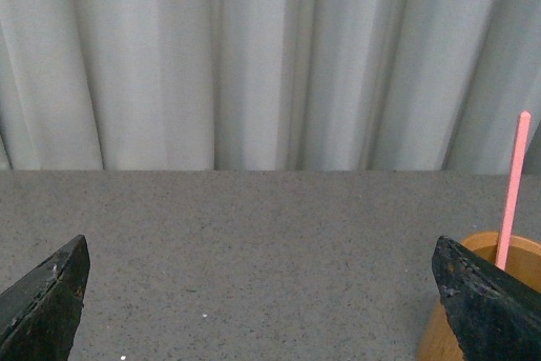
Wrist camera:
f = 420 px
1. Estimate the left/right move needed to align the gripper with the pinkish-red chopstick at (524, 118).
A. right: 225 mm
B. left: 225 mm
A
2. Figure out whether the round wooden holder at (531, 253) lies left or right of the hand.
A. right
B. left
A
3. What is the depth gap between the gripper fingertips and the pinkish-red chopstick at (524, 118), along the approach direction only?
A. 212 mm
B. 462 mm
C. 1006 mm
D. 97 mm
A
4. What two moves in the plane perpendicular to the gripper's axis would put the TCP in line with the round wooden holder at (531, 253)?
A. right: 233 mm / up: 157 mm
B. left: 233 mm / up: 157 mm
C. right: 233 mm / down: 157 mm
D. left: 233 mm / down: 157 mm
C
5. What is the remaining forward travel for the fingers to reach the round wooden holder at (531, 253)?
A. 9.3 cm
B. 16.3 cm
B
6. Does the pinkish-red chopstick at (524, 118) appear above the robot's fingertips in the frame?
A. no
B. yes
B
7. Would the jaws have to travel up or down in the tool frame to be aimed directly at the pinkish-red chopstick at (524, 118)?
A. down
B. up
A
